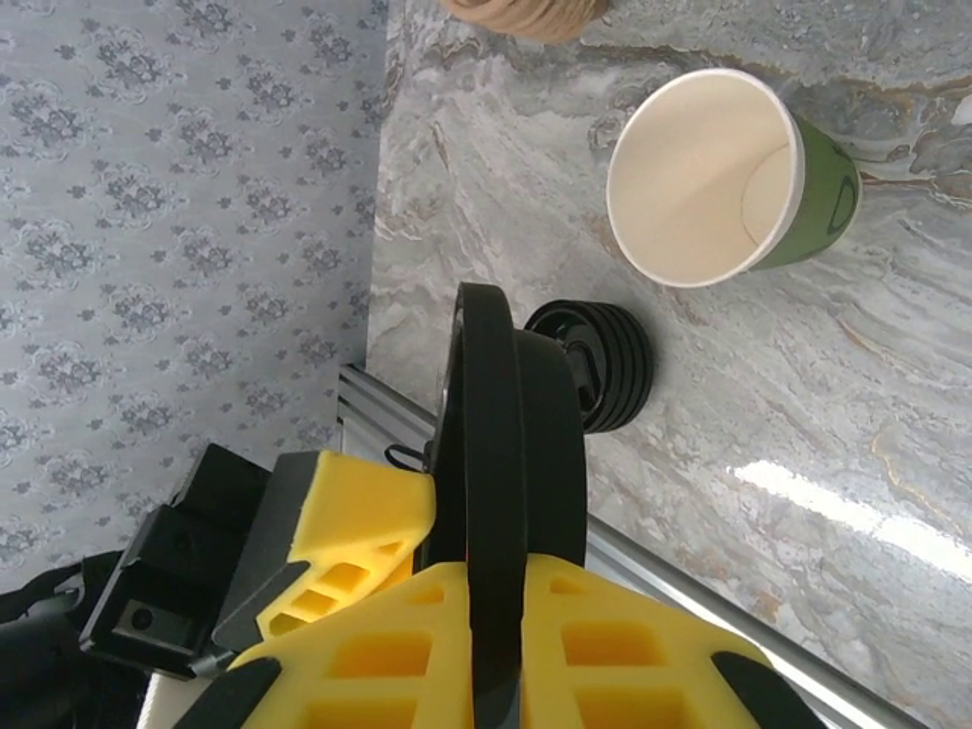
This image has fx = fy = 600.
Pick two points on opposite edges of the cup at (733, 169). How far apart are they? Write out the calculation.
Actual size ~ 10.0 cm
Endpoints: (608, 203), (834, 142)
Apparent size = sqrt((834 - 608)**2 + (203 - 142)**2) = 234 px
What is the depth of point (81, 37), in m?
0.508
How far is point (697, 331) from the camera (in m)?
0.373
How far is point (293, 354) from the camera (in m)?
0.724
